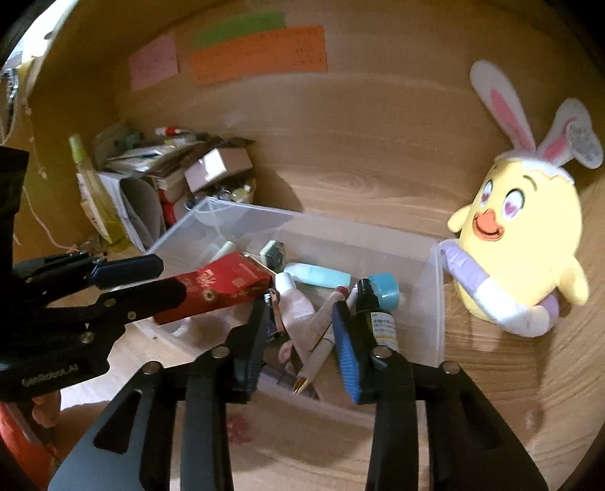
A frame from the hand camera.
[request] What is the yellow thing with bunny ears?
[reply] It is a plush toy that looks like a chick.
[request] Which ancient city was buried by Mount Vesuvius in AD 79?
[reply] Pompeii
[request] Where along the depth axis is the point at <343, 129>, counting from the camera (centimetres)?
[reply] 26.1 centimetres
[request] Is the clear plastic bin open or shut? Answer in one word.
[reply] Open
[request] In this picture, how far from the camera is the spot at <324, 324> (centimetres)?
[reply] 19.1 centimetres
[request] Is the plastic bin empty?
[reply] No, it holds several items.
